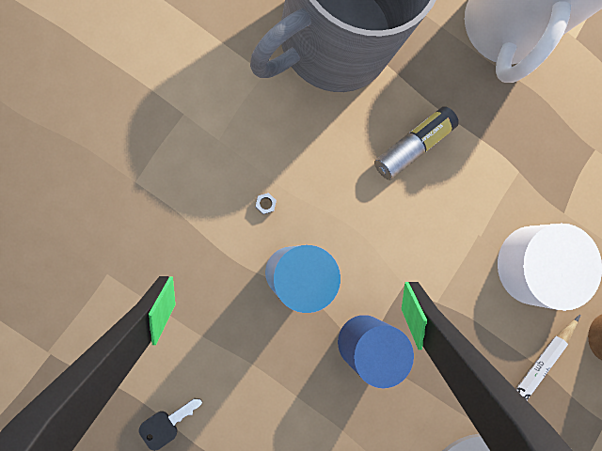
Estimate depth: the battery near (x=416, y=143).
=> 295 mm
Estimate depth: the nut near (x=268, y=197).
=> 291 mm
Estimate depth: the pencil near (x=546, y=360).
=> 309 mm
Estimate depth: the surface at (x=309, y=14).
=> 234 mm
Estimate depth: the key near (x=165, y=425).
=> 275 mm
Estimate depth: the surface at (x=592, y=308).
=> 327 mm
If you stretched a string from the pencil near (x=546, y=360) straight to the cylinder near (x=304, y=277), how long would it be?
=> 209 mm
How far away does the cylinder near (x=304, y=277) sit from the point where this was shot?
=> 222 mm
